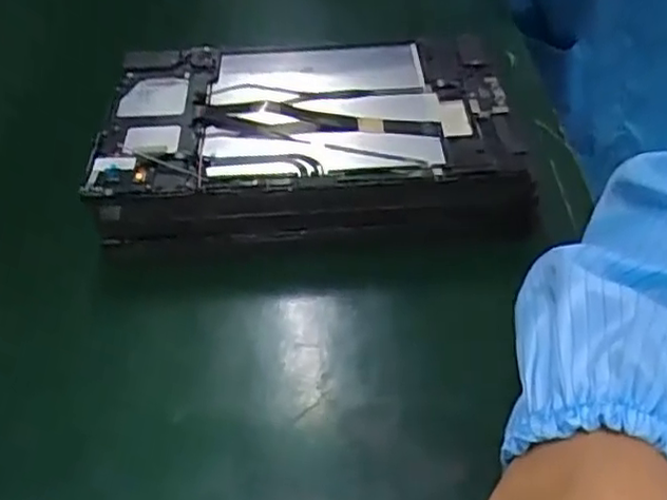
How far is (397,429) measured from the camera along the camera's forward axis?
32.8cm

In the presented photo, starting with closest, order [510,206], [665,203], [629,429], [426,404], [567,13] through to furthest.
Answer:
[629,429] < [665,203] < [426,404] < [510,206] < [567,13]

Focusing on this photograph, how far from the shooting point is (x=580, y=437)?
21.8 centimetres

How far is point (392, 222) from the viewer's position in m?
0.39

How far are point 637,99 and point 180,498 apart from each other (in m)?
0.83

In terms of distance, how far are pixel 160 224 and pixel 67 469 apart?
134 millimetres

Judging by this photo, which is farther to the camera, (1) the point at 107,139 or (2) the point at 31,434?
(1) the point at 107,139

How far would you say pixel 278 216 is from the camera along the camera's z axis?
38.3cm

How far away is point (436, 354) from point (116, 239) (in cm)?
18.5

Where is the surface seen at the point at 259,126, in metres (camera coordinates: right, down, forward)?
(-0.045, -0.075, 0.424)

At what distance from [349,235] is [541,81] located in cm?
52.4

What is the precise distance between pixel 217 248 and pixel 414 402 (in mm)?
139

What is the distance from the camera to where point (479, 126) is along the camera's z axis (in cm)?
40.4

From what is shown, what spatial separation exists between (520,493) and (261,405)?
0.512 ft

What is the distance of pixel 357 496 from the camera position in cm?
31.1

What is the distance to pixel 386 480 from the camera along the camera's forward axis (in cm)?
31.4

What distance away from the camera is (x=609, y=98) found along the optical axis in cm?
89.4

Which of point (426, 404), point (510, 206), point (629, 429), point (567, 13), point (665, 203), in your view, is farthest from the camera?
point (567, 13)

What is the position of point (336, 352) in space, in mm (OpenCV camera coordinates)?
(1, 51, 352)

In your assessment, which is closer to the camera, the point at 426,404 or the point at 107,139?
the point at 426,404

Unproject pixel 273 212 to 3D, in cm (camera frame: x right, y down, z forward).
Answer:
(-3.2, -2.0, 38.1)

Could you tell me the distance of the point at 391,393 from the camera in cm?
33.9

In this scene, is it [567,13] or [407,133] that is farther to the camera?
[567,13]
